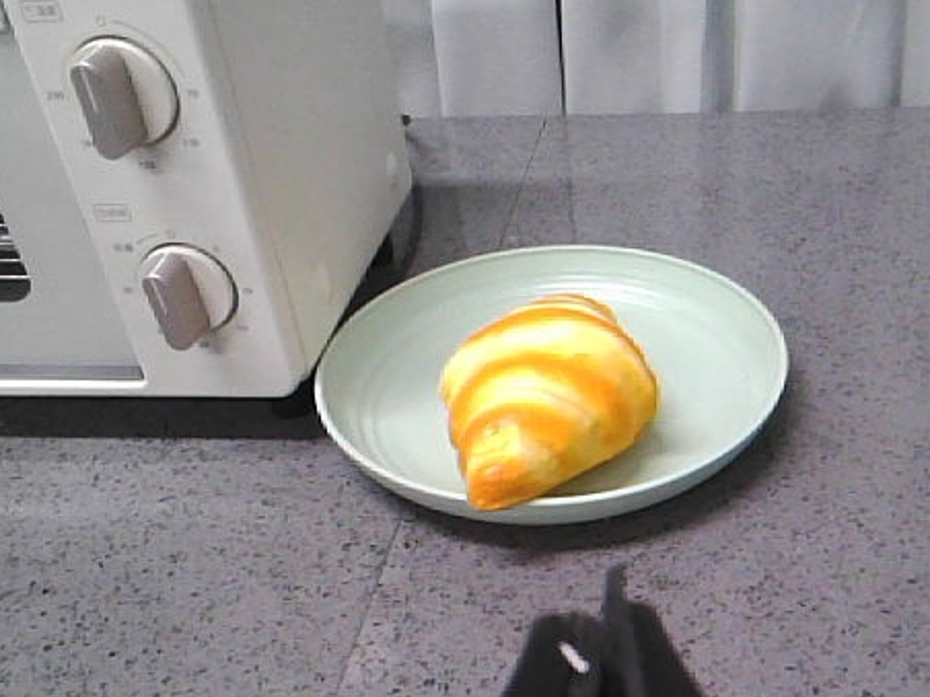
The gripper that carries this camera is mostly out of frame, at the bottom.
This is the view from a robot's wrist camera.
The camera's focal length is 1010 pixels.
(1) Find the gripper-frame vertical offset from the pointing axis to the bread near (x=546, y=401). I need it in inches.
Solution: down by 1.9
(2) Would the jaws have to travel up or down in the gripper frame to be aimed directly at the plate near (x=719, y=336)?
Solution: down
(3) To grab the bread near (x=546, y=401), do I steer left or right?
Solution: left
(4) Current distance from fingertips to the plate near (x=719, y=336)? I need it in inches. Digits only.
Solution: 13.7
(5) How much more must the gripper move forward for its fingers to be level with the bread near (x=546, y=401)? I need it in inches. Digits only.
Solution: 9.1
